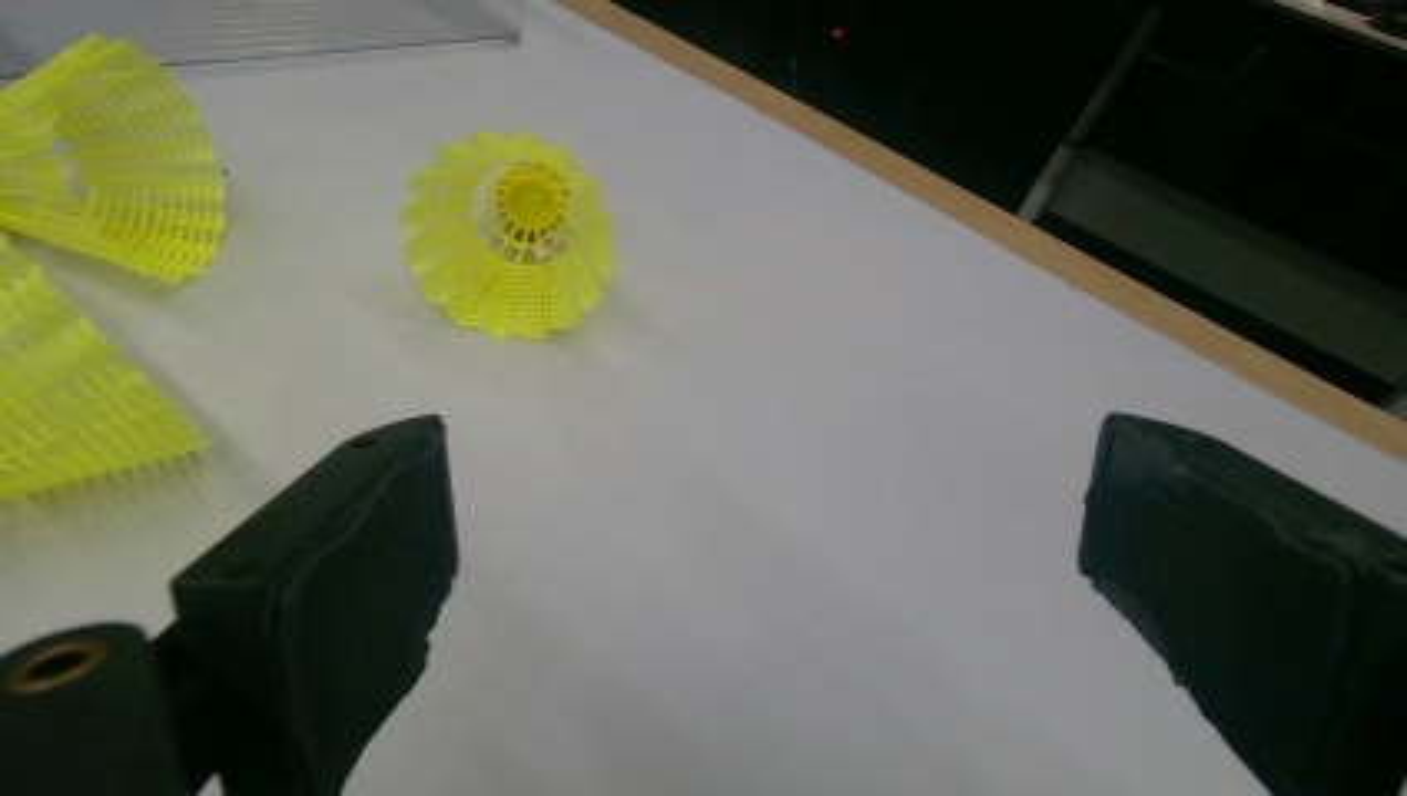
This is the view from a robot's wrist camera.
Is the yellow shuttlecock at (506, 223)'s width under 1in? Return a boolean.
False

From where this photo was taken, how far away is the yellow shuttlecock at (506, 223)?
23.2cm

